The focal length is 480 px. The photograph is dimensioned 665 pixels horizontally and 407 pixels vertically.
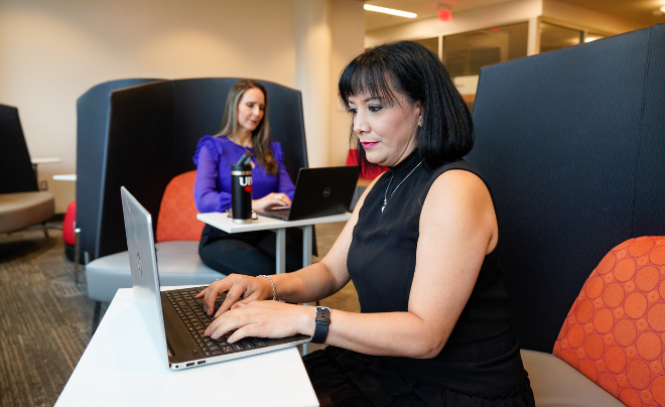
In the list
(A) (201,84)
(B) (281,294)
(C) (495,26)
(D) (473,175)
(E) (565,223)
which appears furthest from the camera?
(C) (495,26)

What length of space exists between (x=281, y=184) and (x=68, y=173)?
404 centimetres

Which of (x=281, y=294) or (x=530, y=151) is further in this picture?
(x=530, y=151)

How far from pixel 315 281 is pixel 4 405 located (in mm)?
1489

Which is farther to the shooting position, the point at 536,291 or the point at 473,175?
the point at 536,291

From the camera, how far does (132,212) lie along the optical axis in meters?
0.80

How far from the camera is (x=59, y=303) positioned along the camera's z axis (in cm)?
301

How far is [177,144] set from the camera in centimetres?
299

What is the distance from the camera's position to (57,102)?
18.0 ft

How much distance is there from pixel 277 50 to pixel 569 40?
4900mm

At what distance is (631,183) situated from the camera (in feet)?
4.16

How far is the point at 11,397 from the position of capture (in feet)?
6.26

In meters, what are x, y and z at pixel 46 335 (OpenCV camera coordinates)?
(-1.50, 0.70, 2.53)

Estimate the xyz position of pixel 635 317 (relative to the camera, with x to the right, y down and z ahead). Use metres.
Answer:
(0.69, 0.26, 1.10)

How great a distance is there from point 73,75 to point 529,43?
249 inches

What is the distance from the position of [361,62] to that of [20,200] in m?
4.30

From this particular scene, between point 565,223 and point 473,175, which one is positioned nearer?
point 473,175

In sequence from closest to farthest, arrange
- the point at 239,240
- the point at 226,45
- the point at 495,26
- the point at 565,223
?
the point at 565,223, the point at 239,240, the point at 226,45, the point at 495,26

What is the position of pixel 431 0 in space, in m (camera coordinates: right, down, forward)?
(1.55, -3.16, 7.49)

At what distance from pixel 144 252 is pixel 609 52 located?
129 centimetres

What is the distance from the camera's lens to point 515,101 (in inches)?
61.3

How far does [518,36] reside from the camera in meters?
7.60

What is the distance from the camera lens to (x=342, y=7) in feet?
23.0
